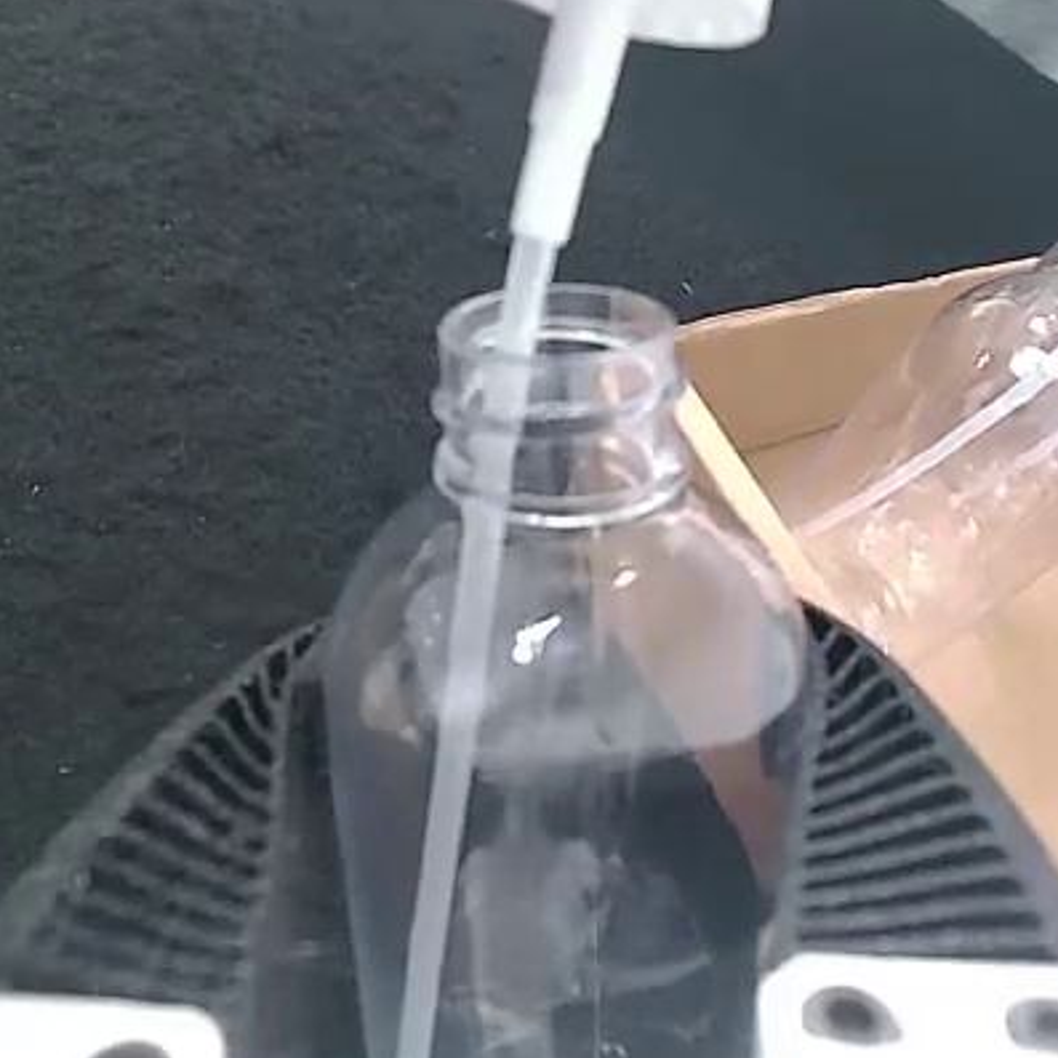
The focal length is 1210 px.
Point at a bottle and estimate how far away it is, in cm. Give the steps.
Position in the image: (638, 694)
Opposite edges: (326, 688), (800, 688)
Span in pixels = 800 − 326 = 474 px
Actual span ≈ 4.4 cm
Distance from the camera = focal length × actual span ÷ span in pixels = 1210 × 4.4 ÷ 474 = 11.2 cm
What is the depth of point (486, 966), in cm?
11.2
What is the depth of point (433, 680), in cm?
10.7
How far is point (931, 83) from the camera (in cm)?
38.5
